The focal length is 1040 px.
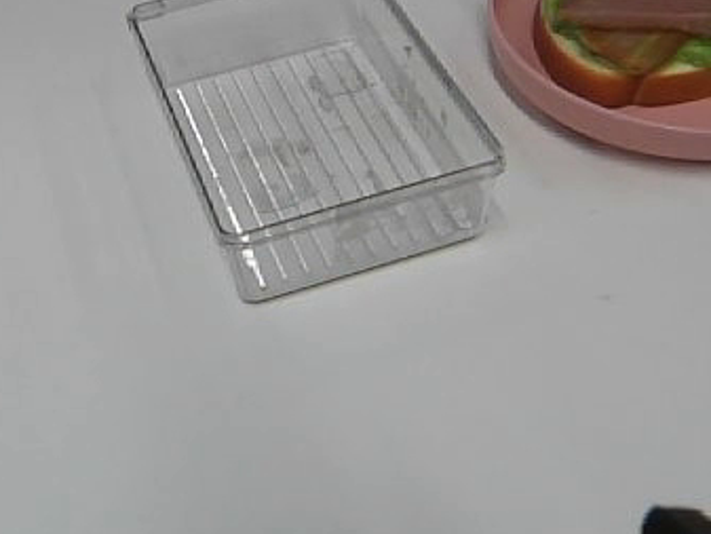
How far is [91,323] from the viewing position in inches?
18.37

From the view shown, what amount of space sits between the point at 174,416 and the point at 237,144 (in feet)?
0.574

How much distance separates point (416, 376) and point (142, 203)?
173mm

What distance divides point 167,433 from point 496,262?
6.75 inches

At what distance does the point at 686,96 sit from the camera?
0.552 metres

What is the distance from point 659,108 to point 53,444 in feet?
1.135

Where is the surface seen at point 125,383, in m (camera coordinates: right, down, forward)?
(-0.099, 0.050, 0.443)

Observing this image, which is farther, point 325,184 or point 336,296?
point 325,184

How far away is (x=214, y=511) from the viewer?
399 millimetres

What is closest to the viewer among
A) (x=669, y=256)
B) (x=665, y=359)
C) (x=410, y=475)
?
(x=410, y=475)

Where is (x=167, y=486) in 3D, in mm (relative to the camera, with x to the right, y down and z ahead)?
(-75, 87, 407)

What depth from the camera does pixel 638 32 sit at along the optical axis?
21.81 inches

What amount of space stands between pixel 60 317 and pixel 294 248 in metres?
0.113

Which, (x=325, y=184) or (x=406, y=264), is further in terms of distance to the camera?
(x=325, y=184)

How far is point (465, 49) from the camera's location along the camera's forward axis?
0.601 metres

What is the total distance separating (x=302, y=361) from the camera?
449 millimetres

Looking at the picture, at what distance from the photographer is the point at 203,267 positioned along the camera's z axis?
1.607ft

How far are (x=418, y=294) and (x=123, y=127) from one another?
7.77 inches

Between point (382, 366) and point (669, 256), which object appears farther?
point (669, 256)

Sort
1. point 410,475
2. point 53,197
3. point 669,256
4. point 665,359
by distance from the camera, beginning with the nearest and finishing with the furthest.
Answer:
point 410,475 → point 665,359 → point 669,256 → point 53,197

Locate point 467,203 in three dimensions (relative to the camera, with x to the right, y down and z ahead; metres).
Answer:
(0.051, -0.029, 0.478)

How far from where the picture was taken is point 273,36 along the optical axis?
1.941ft

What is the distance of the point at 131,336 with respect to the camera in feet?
1.514
